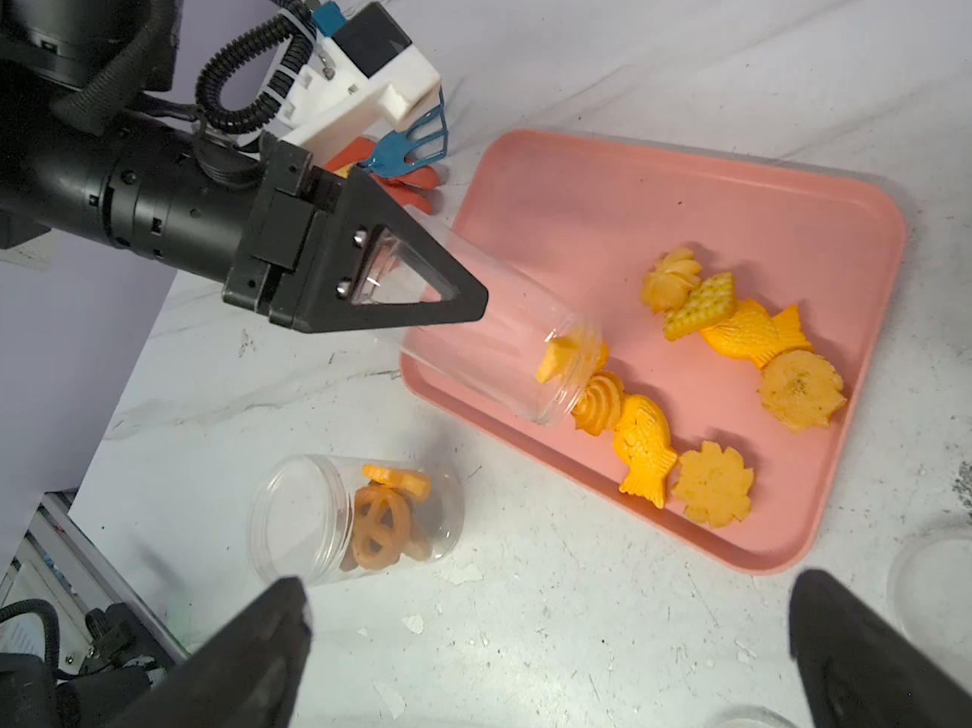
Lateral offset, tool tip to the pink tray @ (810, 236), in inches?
Right by 6.3 in

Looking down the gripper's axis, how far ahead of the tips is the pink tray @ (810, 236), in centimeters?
23.6 cm

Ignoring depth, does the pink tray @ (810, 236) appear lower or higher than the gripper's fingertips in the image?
Higher

